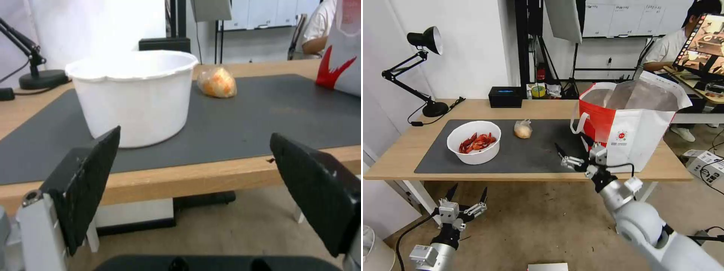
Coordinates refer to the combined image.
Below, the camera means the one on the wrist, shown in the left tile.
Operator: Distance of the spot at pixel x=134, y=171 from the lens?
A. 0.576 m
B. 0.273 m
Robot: B.
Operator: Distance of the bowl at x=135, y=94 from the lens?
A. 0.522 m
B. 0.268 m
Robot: B.
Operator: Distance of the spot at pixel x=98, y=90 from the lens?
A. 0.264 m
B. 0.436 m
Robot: A.
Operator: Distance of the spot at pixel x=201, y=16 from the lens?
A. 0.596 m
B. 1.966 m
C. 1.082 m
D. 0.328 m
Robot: B.
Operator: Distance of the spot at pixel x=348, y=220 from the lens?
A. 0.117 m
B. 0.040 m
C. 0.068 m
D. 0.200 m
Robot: C.
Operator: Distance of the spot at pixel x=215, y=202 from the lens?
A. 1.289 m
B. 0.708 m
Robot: A.
